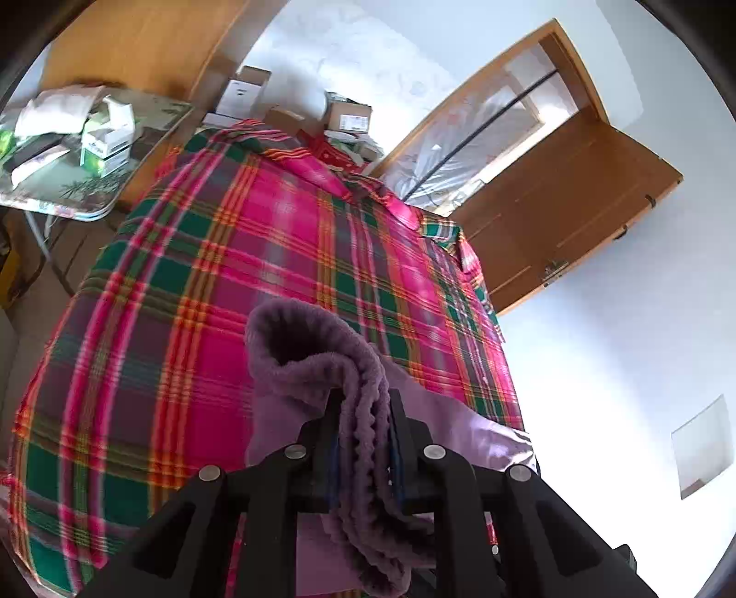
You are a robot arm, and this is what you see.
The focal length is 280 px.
pixel column 441, row 519 distance from viewpoint = 0.056 metres
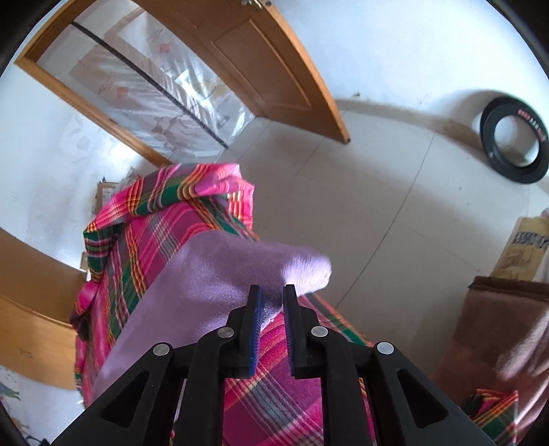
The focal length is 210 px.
pixel column 265, row 203 distance from viewpoint = 1.188 metres
